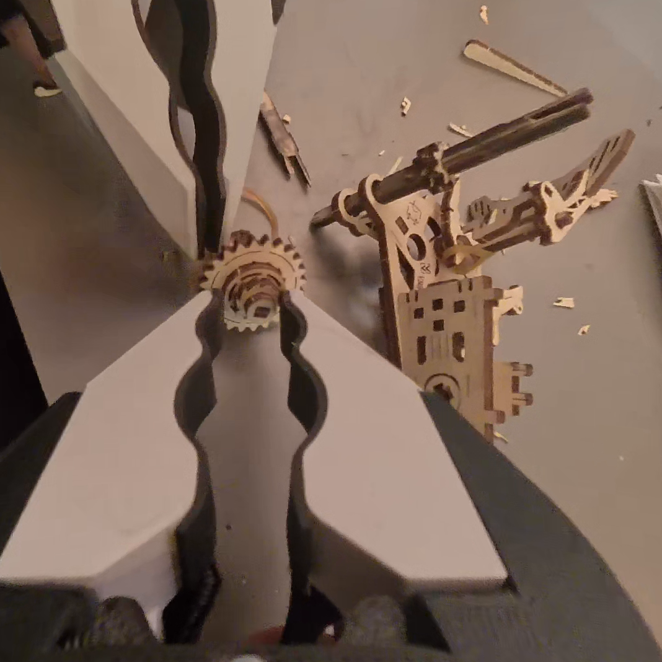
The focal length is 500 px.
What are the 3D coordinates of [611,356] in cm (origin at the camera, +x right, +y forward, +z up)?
(10.3, 21.2, -1.1)

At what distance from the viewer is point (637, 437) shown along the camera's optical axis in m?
0.201

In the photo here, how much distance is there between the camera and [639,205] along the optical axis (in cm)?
24.8

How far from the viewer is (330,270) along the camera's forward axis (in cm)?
18.7

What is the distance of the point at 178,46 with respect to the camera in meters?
0.148

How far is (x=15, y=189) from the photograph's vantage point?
15.9 cm

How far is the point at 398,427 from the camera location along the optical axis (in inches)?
3.49

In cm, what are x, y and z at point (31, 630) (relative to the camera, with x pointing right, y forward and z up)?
(-3.5, 5.2, -3.5)

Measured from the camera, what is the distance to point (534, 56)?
0.266 meters

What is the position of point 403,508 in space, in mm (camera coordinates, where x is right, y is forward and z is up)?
(9, 74, -26)

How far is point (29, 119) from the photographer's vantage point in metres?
0.170

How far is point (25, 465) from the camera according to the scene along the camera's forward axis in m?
0.070
